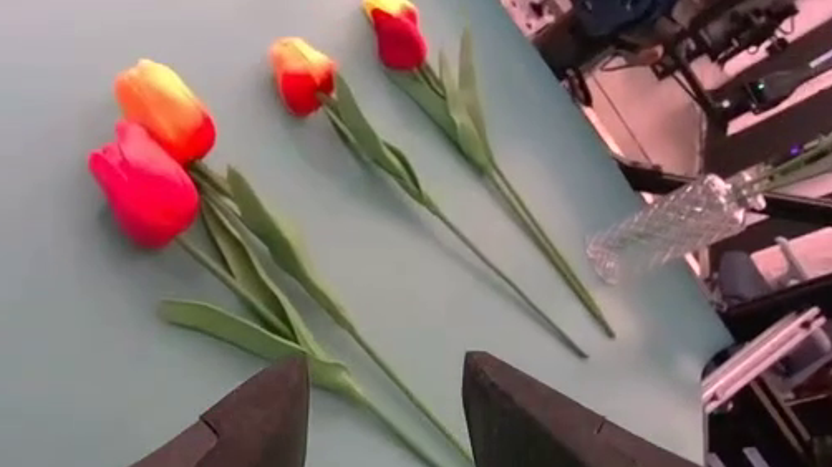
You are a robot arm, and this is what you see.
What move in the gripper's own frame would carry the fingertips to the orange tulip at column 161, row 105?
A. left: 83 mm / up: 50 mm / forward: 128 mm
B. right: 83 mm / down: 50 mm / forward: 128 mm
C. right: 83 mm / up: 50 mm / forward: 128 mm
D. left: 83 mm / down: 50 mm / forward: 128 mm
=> A. left: 83 mm / up: 50 mm / forward: 128 mm
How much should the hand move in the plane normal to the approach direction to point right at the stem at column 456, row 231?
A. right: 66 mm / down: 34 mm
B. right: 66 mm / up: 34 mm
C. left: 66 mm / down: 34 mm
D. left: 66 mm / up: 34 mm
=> A. right: 66 mm / down: 34 mm
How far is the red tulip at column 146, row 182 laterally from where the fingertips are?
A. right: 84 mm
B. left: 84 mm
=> B. left: 84 mm
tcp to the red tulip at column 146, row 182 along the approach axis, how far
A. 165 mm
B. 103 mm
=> B. 103 mm
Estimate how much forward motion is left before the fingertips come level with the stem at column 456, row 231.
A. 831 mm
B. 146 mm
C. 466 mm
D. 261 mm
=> D. 261 mm
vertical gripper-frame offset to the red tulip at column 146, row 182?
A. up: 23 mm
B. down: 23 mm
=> A. up: 23 mm
